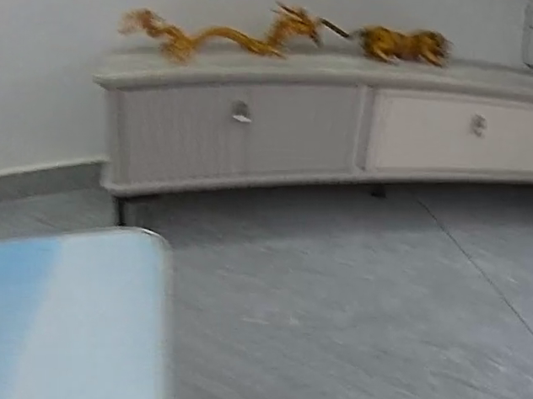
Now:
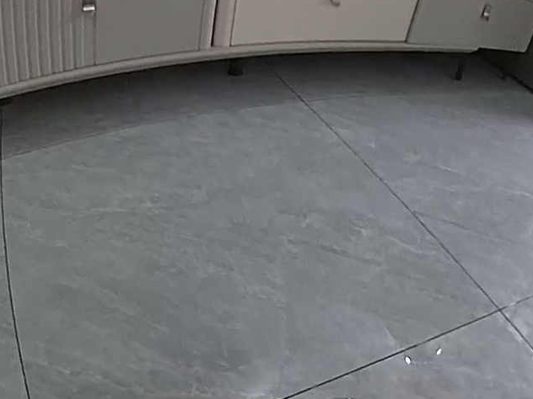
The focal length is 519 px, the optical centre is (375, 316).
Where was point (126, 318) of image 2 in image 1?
out of view
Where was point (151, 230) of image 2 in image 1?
[295, 347]
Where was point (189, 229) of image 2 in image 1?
[332, 350]
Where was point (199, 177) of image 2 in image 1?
[343, 299]
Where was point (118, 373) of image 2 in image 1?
out of view
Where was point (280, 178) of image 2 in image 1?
[422, 308]
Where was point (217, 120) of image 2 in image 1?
[361, 243]
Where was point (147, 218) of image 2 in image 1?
[291, 334]
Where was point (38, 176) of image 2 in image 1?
[183, 276]
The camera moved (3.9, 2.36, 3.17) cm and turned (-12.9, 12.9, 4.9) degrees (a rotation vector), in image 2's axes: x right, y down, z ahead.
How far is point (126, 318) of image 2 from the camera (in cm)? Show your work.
Same point in image 1: out of view, so can't triangulate
Depth by eye ≈ 73.3 cm
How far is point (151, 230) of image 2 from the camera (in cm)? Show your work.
Same point in image 1: (295, 347)
Lens distortion: too large to triangulate
Depth by eye ≈ 86.7 cm
